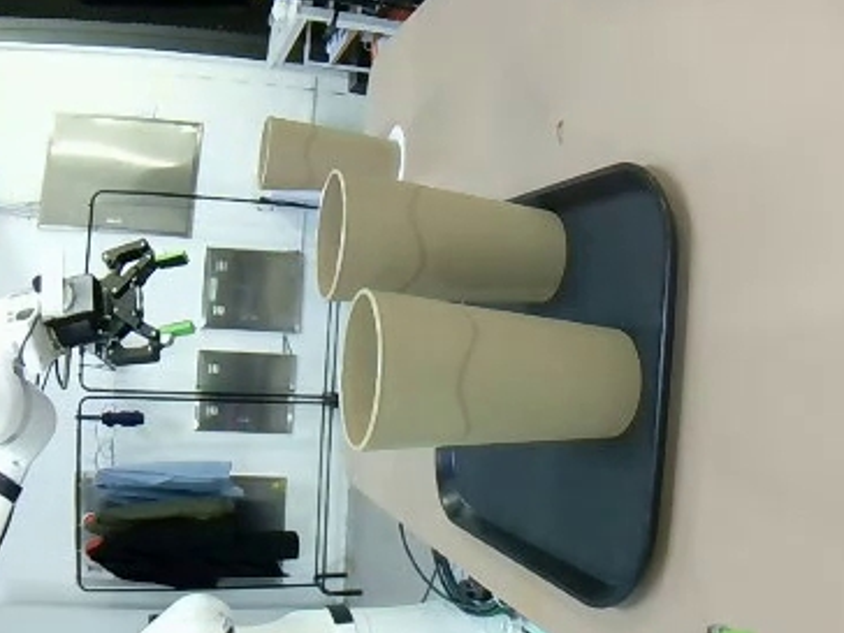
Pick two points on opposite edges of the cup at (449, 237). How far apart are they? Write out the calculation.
True size ≈ 16.6 cm
Opposite edges: (319, 233), (565, 241)
Apparent size = √((565 − 319)² + (241 − 233)²) = 246 px
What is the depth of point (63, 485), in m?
3.929
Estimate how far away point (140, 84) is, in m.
3.964
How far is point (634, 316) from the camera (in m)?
0.480
